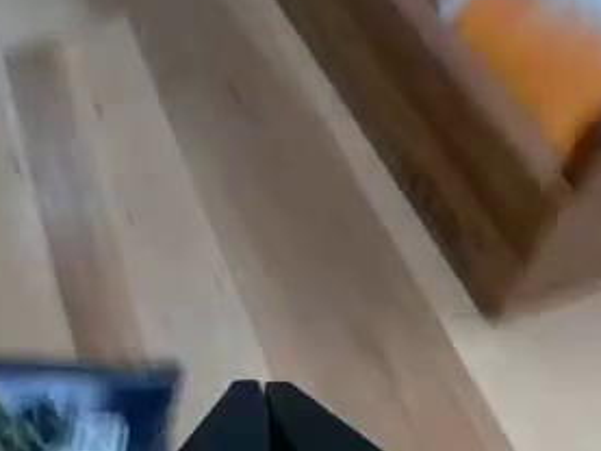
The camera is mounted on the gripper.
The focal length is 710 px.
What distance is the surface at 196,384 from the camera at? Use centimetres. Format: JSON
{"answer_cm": 16.5}
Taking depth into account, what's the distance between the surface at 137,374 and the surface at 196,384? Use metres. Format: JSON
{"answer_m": 0.015}
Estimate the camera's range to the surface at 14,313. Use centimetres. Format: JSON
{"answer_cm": 17.4}
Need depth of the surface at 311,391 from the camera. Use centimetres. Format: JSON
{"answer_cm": 16.6}
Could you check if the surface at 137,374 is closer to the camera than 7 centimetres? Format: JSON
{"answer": false}
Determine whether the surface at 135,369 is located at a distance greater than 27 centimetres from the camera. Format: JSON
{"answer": false}
